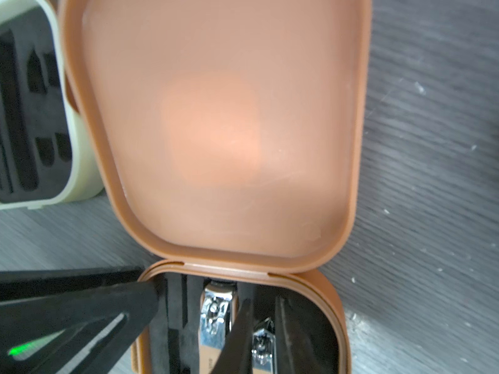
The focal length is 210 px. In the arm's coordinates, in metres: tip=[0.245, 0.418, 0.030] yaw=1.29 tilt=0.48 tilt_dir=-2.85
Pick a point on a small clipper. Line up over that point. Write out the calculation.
Small clipper: pixel (262, 346)
Where the gripper would land: (274, 307)
Gap right in the image ≈ -0.004 m
Gap up in the image ≈ -0.015 m
Image right, in the arm's axes = (cos(yaw), sin(yaw)) = (cos(1.29), sin(1.29)) = (0.277, 0.961)
Image up, in the arm's axes = (-sin(yaw), cos(yaw)) = (-0.961, 0.277)
Move = gap right * image right + gap up * image up = -0.004 * (0.277, 0.961) + (-0.015) * (-0.961, 0.277) = (0.013, -0.008) m
Target = tip + move = (0.245, 0.418) + (0.013, -0.008) = (0.258, 0.410) m
Length of the move = sqrt(0.013^2 + (-0.008)^2) = 0.015 m
Lined up before the move (within 0.02 m)? 0.015 < 0.02, so yes
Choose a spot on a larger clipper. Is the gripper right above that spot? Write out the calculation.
Larger clipper: pixel (215, 314)
Where the gripper would land: (274, 307)
Gap right in the image ≈ -0.025 m
Gap up in the image ≈ -0.002 m
Image right, in the arm's axes = (cos(yaw), sin(yaw)) = (cos(1.29), sin(1.29)) = (0.277, 0.961)
Image up, in the arm's axes = (-sin(yaw), cos(yaw)) = (-0.961, 0.277)
Move = gap right * image right + gap up * image up = -0.025 * (0.277, 0.961) + (-0.002) * (-0.961, 0.277) = (-0.005, -0.025) m
Target = tip + move = (0.245, 0.418) + (-0.005, -0.025) = (0.240, 0.393) m
Length of the move = sqrt((-0.005)^2 + (-0.025)^2) = 0.025 m
Lined up (within 0.02 m)? 0.025 >= 0.02, so no
